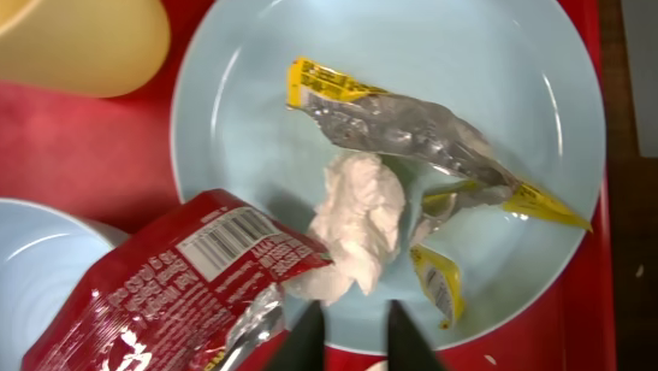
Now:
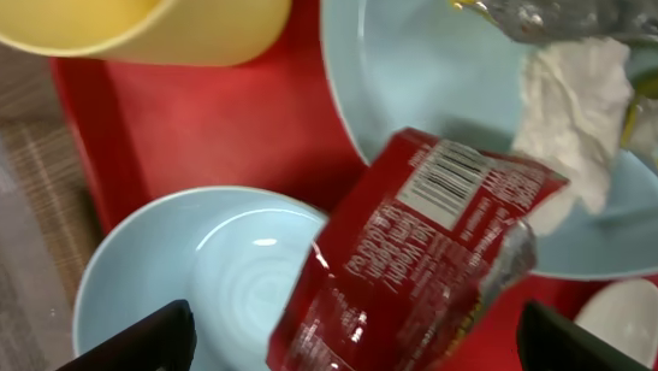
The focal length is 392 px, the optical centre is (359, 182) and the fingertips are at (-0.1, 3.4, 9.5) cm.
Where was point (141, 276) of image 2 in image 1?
out of view
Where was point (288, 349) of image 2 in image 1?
[34, 370]
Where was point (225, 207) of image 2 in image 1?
[39, 225]
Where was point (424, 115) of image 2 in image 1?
[257, 181]
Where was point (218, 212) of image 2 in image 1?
[33, 228]
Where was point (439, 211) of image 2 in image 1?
[207, 264]
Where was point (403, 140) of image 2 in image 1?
[208, 199]
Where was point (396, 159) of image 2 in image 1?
[191, 213]
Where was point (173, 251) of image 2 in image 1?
out of view
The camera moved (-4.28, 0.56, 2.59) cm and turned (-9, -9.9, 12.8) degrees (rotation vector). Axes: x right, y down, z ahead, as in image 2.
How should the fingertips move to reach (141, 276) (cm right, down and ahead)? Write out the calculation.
In image 1: out of view, so can't triangulate
Depth by eye ≈ 14.8 cm
Right of the camera = (x - centre x) · depth / focal length = (141 - 359) · 14.8 / 392 = -8.2 cm
Down from the camera = (y - centre y) · depth / focal length = (276 - 182) · 14.8 / 392 = 3.5 cm
From the fingertips = (right, down, depth) - fingertips = (-8.2, 3.5, 14.8) - (-0.1, 3.4, 9.5) = (-8.1, 0.1, 5.3) cm
Between the fingers? no
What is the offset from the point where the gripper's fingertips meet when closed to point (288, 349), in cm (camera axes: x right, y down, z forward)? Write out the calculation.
In image 1: (34, 370)
Lens distortion: small
Without the rotation = (34, 370) rotated by (9, 9.9, -12.8) degrees = (184, 333)
Disparity in x = 184 - 288 = -104 px
Pixels from centre = 184 - 359 = -175 px
Depth = (focal length · move right - pixels from centre · move ahead) / disparity = (392 · (-4.28) - (-175) · 2.59) / (-104) = (-1677.76 - (-453.25)) / (-104) = -1224.51 / (-104) = 11.8 cm
Right of the camera = (x - centre x) · depth / focal length = (288 - 359) · 11.8 / 392 = -2.1 cm
Down from the camera = (y - centre y) · depth / focal length = (349 - 182) · 11.8 / 392 = 5.0 cm
From the fingertips = (right, down, depth) - fingertips = (-2.1, 5.0, 11.8) - (-0.1, 3.4, 9.5) = (-2.0, 1.6, 2.3) cm
Between the fingers? no
